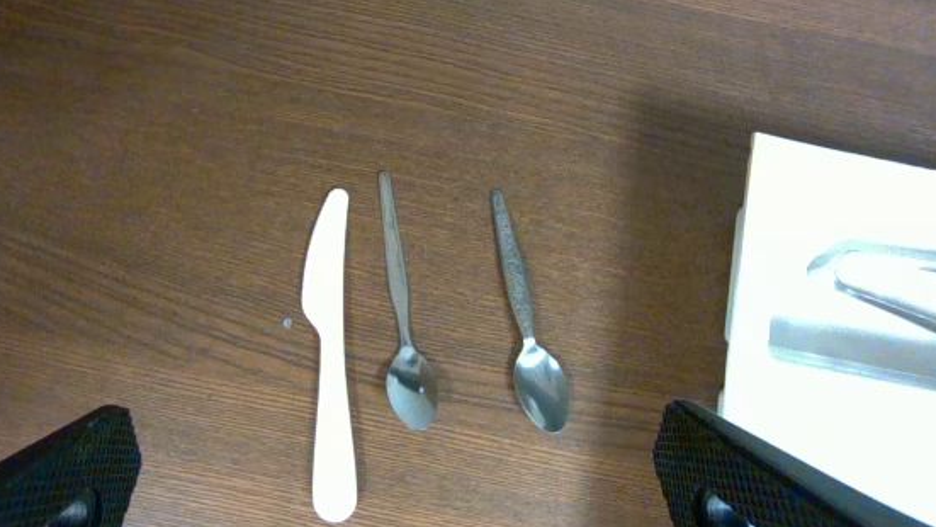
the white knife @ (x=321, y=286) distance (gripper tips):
21.3 cm
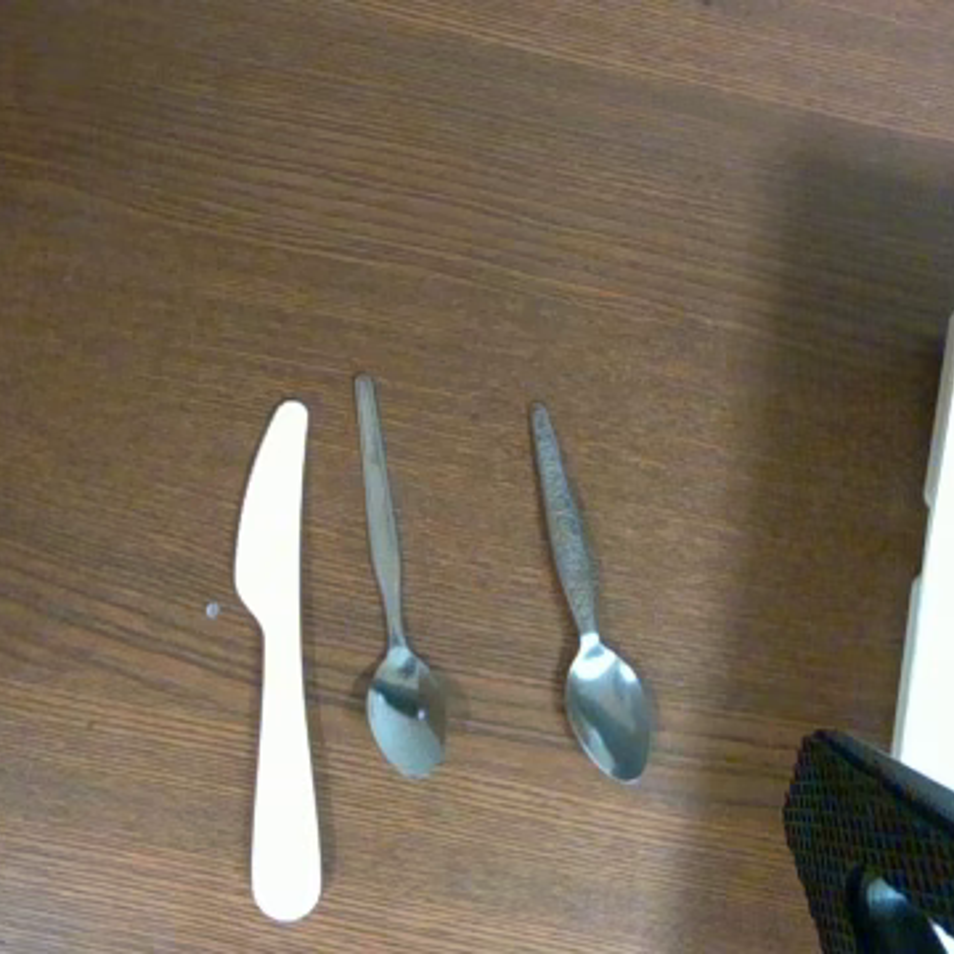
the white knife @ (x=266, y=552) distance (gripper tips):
21.3 cm
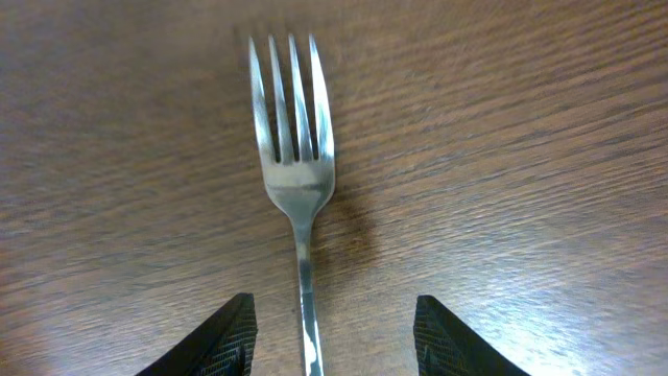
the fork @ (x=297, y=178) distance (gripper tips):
4.6 cm
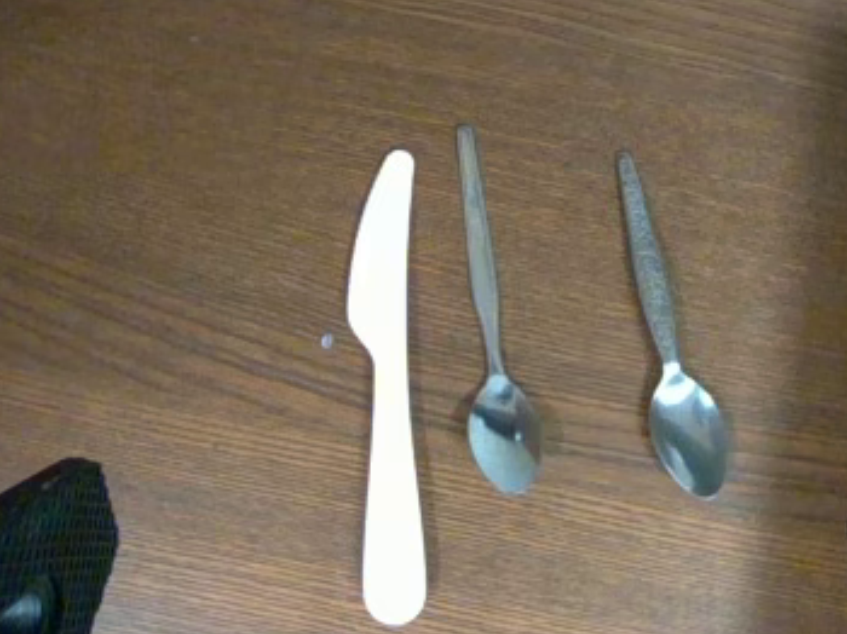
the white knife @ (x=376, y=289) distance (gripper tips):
21.3 cm
